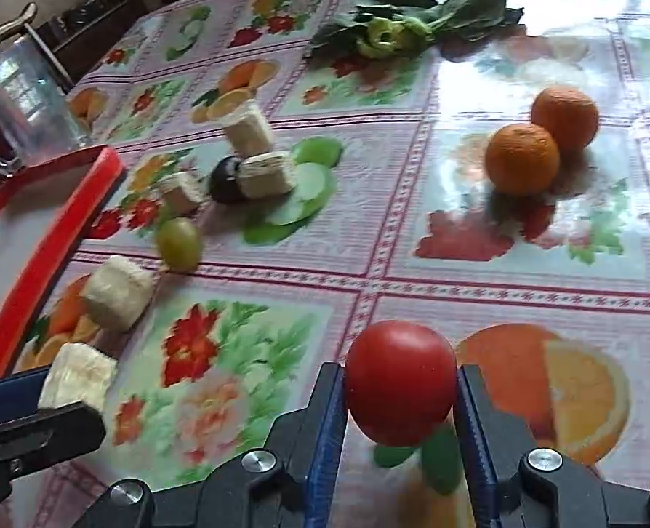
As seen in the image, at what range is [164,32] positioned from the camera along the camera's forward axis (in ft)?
1.590

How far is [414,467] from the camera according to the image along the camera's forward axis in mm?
131

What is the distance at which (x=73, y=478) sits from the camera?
0.555 ft

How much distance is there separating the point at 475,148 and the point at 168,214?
0.621 feet

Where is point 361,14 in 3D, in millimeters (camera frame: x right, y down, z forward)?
(23, -197, 315)

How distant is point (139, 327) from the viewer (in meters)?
0.217

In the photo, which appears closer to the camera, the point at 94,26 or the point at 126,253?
the point at 126,253

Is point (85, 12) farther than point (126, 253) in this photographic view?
Yes

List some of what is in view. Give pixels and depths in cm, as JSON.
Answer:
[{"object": "red tomato", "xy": [400, 390], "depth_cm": 10.4}]

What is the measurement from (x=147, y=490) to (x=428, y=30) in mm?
323

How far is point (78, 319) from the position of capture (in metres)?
0.240

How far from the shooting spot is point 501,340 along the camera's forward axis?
14.8cm

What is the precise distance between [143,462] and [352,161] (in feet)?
0.604

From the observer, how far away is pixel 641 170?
0.171 metres

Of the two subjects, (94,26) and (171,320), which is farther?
(94,26)

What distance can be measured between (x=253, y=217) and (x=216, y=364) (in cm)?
8.8

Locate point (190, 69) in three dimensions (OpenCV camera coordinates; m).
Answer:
(-0.149, -0.202, 0.428)

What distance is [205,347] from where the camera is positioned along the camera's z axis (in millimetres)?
193
